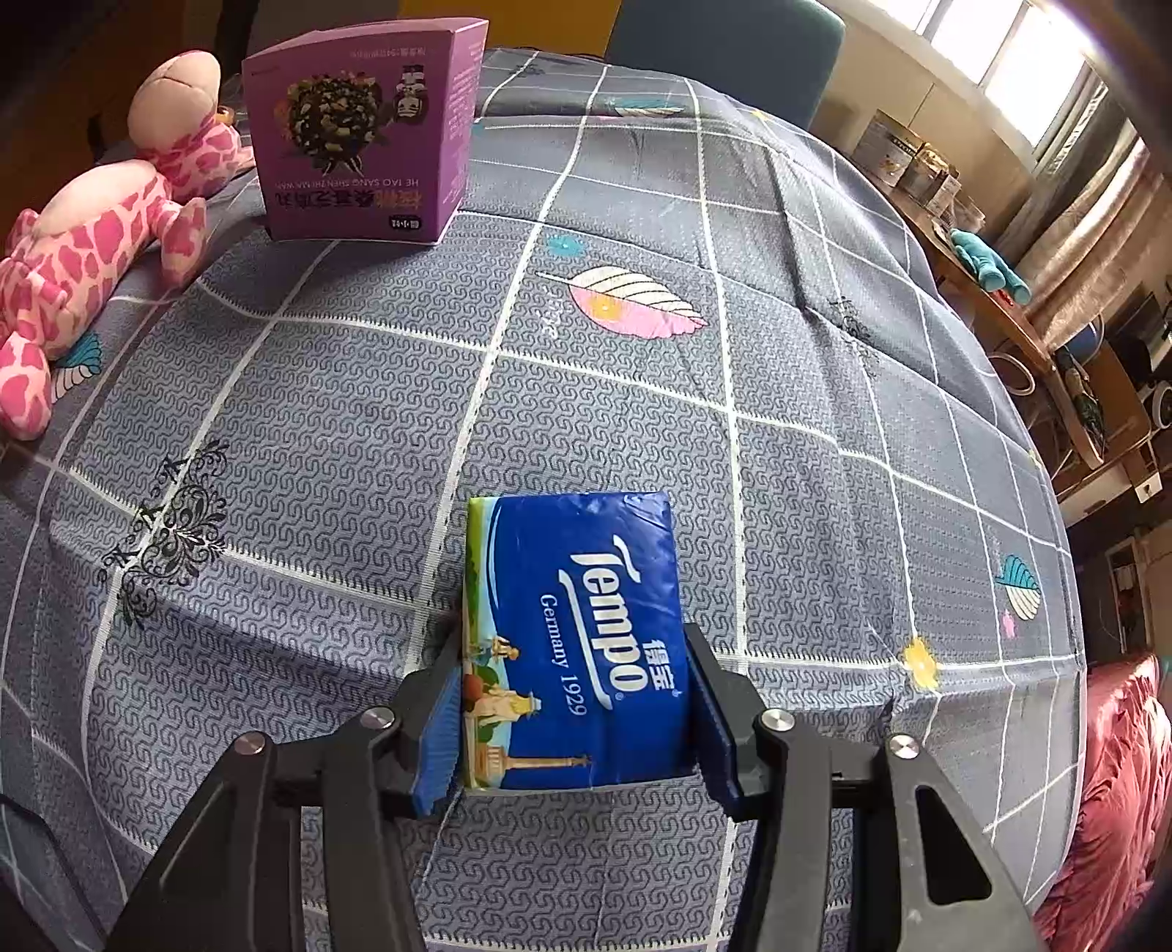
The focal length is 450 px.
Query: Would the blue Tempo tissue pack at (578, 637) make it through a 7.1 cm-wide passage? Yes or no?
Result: Yes.
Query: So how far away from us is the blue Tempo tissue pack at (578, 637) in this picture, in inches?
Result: 3.9 in.
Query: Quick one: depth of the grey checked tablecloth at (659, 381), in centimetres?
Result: 18.4 cm.
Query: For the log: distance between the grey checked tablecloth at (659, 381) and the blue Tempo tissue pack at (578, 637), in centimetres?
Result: 12.5 cm.
